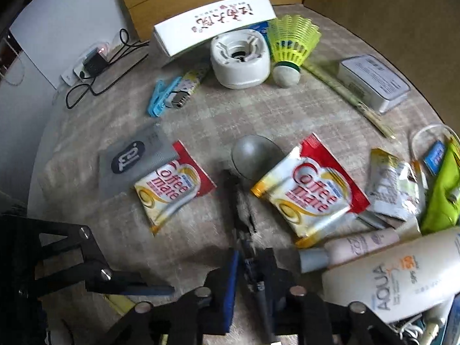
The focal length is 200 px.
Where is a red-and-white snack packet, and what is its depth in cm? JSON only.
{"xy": [309, 187], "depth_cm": 12.9}
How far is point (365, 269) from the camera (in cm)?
9.3
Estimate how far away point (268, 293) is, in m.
0.082
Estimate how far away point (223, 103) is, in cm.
17.2
